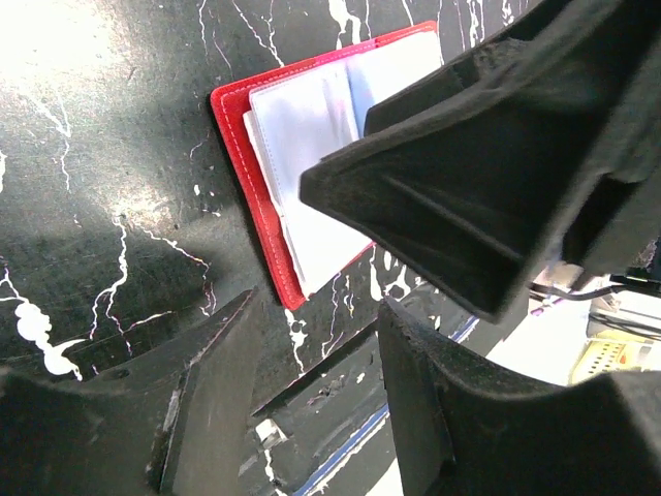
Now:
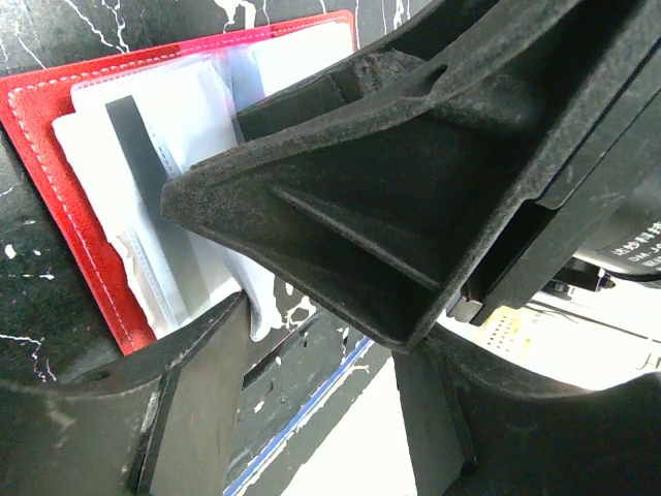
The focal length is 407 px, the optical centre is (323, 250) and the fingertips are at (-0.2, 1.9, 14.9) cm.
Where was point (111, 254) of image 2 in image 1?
[272, 211]
